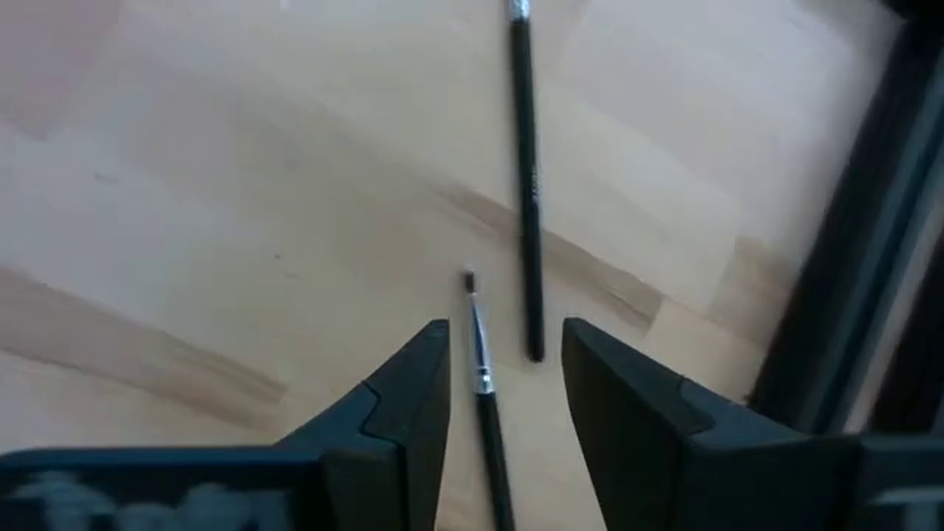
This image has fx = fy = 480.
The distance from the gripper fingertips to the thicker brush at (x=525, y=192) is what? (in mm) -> My estimate: 58 millimeters.
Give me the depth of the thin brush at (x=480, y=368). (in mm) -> It's roughly 149 millimeters from the lens.
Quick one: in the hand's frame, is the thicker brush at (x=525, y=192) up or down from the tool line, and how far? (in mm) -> It's 23 millimeters up in the gripper's frame.
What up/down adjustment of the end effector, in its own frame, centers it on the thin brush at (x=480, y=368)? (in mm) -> Estimate: 28 millimeters down.
